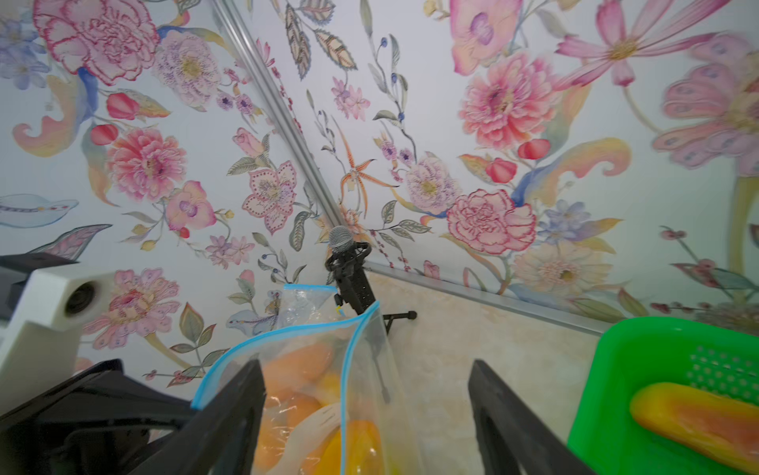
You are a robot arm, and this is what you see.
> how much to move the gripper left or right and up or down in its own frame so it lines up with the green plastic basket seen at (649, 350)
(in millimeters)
right: 299 millimeters, down: 150 millimeters
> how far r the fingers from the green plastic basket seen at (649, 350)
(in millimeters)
363 millimeters
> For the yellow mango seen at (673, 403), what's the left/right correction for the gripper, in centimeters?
right: 29.9 centimeters
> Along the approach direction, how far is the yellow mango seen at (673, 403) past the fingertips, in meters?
0.103 meters
